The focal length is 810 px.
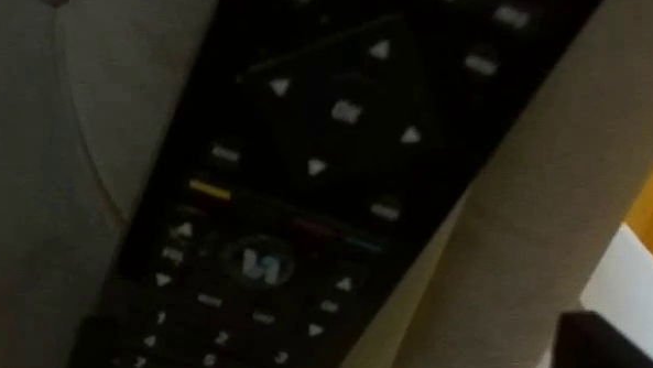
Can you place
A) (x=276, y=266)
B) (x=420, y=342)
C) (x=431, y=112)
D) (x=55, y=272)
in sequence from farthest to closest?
(x=420, y=342) → (x=55, y=272) → (x=276, y=266) → (x=431, y=112)

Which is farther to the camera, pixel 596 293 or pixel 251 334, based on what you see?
pixel 596 293

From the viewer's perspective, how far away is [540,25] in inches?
5.45

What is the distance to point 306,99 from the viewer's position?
14.4cm

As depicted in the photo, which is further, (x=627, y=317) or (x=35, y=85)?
(x=627, y=317)

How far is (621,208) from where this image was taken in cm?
25.9

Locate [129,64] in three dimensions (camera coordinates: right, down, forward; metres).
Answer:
(-0.046, -0.028, 0.186)

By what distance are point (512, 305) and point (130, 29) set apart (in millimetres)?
153

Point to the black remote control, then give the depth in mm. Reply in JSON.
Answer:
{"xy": [317, 158], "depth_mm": 151}

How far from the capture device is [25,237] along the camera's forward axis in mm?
200

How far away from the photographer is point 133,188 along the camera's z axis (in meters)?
0.20

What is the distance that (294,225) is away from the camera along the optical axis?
0.16 m

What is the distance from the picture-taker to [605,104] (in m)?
0.23

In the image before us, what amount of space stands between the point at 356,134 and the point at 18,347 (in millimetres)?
114

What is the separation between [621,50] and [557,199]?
47 millimetres

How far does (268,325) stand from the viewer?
0.17 m

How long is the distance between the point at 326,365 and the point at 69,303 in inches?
2.79

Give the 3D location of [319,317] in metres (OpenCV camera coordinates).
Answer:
(-0.002, 0.029, 0.174)
